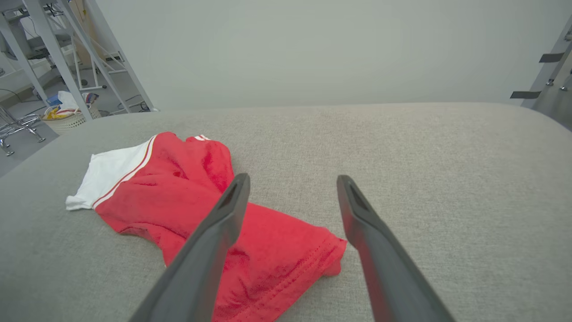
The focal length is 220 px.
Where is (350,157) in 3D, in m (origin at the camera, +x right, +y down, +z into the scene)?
(0.090, -0.003, 0.301)

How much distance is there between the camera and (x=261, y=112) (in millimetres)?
452

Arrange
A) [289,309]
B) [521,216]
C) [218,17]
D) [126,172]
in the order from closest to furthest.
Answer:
1. [289,309]
2. [521,216]
3. [126,172]
4. [218,17]

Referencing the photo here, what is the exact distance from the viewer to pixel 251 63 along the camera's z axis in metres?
0.626

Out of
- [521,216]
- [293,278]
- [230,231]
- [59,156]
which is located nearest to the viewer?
[230,231]

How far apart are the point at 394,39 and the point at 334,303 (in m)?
0.567

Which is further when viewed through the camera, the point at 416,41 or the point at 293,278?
the point at 416,41

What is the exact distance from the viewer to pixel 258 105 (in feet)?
2.345

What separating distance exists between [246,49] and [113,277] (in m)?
0.580

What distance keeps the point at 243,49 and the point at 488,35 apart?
58.6 cm

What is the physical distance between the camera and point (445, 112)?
1.236 feet

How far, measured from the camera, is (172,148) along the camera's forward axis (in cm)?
30.7

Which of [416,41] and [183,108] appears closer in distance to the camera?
[416,41]

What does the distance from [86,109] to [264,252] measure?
1399 mm

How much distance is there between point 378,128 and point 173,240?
1.049ft

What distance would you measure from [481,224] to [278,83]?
570mm

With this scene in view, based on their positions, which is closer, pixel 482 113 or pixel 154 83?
pixel 482 113

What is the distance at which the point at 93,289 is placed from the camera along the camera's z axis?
0.215 m

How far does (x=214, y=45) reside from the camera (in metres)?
0.613

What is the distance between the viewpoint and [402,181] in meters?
0.260

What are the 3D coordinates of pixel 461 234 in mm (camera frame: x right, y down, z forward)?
(169, 72, 205)

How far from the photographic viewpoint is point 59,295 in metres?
0.215

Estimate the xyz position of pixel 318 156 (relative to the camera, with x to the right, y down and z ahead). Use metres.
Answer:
(0.047, -0.004, 0.309)
